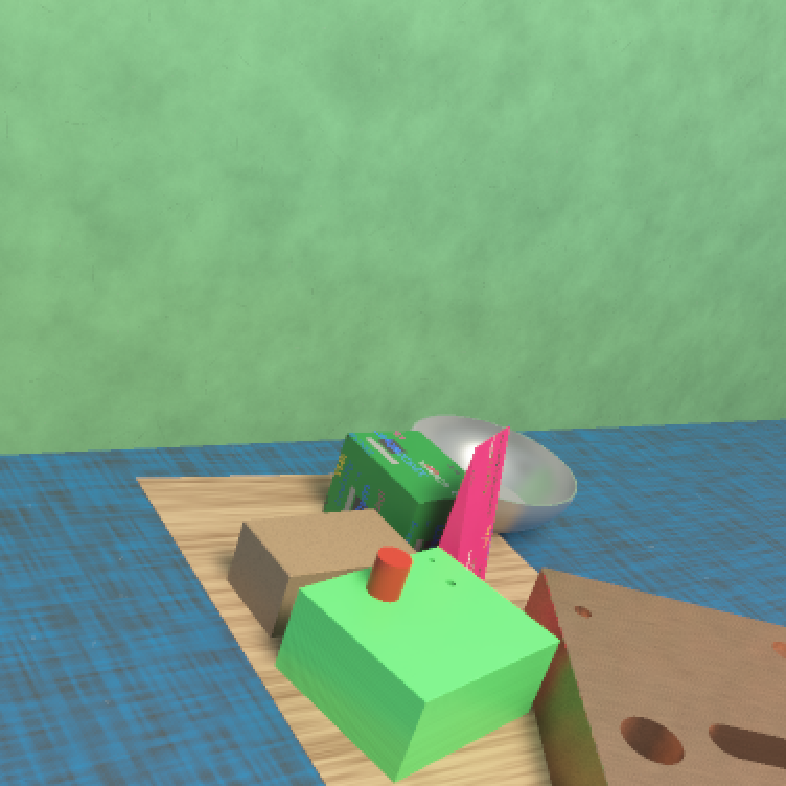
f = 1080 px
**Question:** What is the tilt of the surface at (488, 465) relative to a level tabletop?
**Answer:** 79 degrees

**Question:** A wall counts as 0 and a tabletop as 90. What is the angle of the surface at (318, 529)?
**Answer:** 90 degrees

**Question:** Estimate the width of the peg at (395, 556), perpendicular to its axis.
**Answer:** 0.8in

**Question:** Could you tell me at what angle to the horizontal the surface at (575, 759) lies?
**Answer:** 90 degrees

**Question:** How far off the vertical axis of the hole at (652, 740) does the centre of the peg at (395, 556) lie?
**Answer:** 6.6in

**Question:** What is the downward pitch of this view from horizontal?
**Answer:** 22 degrees

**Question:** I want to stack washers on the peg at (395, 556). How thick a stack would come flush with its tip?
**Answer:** 1.0in

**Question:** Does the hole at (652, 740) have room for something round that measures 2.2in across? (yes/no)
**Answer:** no

